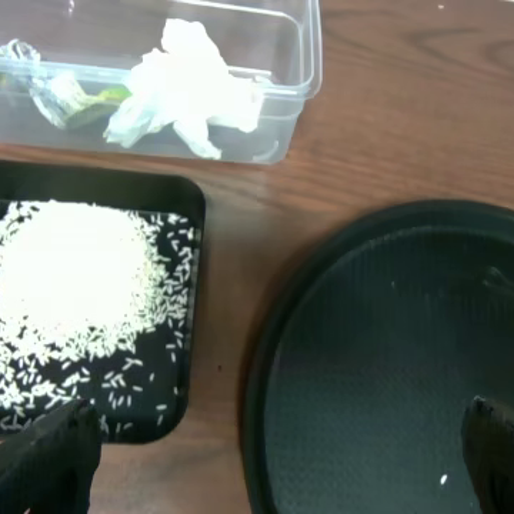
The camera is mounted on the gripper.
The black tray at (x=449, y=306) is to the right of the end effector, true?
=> yes
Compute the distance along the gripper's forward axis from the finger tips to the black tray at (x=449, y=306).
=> 24.6 cm
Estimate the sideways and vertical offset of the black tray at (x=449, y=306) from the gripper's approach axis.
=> 13.3 cm right, 12.6 cm down
